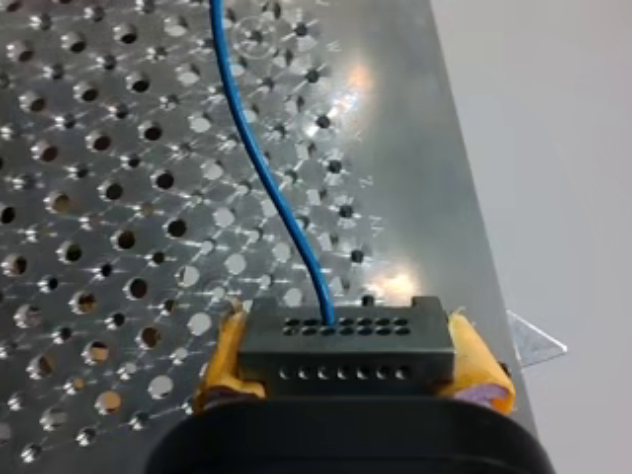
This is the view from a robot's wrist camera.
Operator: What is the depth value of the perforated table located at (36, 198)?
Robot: roughly 235 millimetres
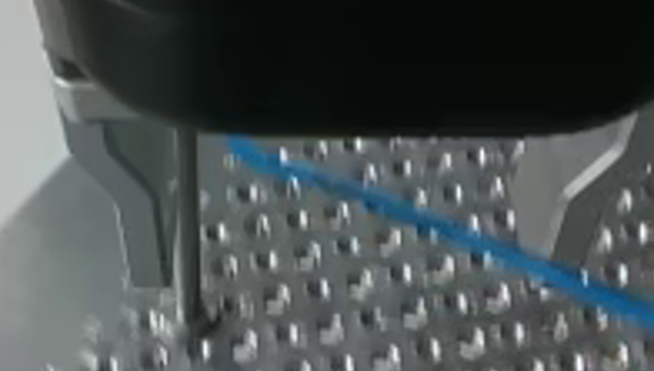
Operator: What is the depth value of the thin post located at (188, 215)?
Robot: roughly 274 millimetres
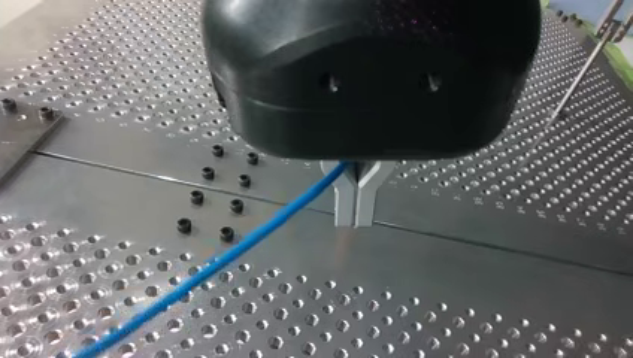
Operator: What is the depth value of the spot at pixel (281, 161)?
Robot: roughly 399 millimetres
